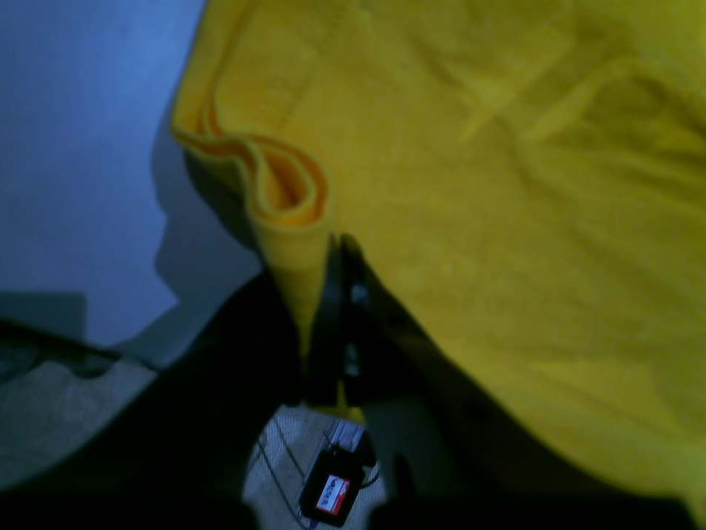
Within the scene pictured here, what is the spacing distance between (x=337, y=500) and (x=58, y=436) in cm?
58.7

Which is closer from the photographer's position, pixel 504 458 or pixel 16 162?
pixel 504 458

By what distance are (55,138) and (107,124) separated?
0.59 inches

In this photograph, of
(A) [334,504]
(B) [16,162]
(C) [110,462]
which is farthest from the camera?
(A) [334,504]

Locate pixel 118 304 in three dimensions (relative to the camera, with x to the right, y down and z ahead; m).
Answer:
(-0.071, 0.012, 0.115)

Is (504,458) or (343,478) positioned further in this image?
(343,478)

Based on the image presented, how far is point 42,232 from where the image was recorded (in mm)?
109

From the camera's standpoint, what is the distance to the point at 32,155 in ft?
0.352

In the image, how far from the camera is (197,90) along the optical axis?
11.4 centimetres

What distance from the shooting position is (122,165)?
0.371ft

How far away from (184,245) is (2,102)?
0.064 m

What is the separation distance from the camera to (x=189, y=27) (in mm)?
115

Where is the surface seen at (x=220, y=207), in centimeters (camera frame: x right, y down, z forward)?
(-4.1, -1.8, 12.0)

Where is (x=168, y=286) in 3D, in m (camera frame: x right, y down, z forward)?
(-0.057, 0.007, 0.118)

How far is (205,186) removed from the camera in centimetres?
11.9

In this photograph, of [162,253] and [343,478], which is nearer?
[162,253]

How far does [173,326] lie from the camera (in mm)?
119

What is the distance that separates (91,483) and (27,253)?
9.4 cm

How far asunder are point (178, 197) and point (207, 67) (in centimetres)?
3.9

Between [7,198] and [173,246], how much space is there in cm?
4.9

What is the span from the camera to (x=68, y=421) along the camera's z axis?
76.7 cm

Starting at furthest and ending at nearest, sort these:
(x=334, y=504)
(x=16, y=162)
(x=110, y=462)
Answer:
(x=334, y=504) > (x=16, y=162) > (x=110, y=462)

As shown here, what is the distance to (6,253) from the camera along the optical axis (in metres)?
0.107
